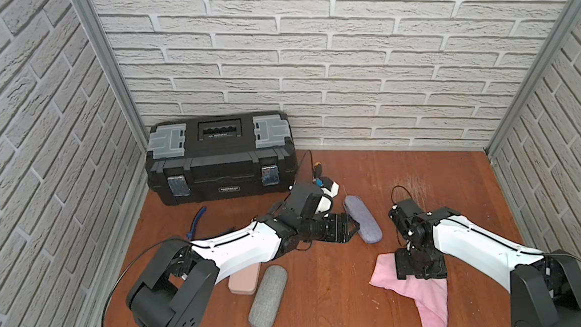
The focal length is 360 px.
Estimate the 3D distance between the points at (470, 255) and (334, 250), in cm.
45.0
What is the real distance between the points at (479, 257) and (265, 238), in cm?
35.0
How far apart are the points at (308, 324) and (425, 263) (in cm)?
31.2
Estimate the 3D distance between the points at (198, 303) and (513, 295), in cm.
42.5
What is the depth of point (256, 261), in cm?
62.9
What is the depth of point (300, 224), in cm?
73.6
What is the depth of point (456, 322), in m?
0.87
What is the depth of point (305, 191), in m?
0.71
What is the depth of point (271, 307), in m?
0.86
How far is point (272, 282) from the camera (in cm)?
89.4
